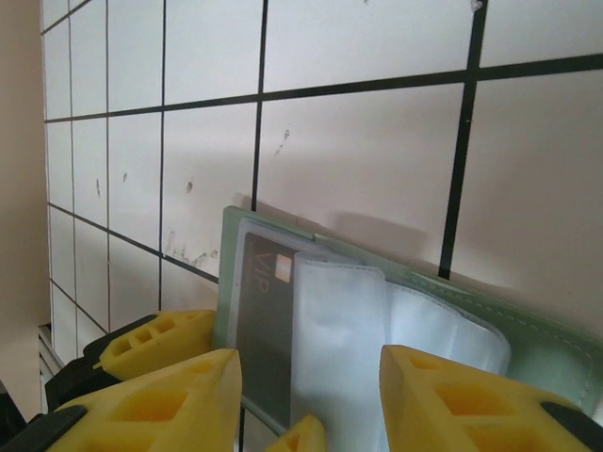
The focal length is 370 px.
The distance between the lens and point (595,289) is 0.096 metres.
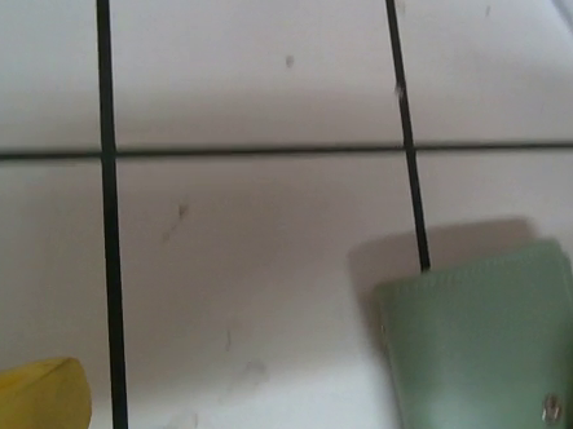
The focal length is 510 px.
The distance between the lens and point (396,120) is 0.180 metres.
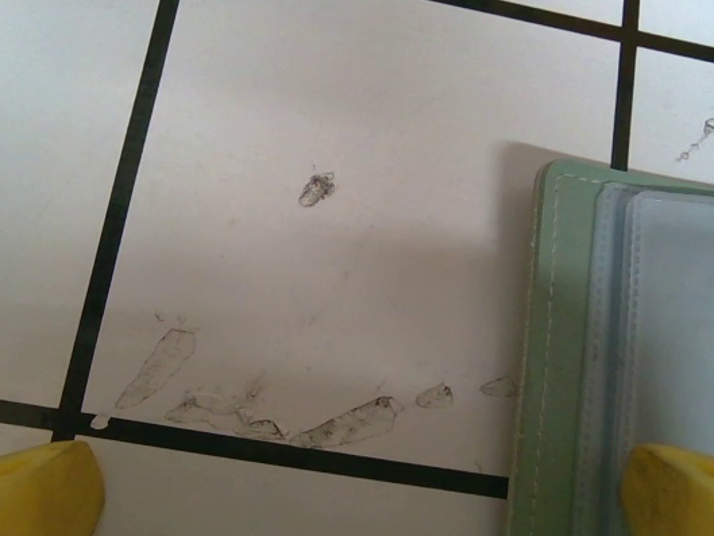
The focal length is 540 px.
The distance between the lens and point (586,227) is 0.105 metres.
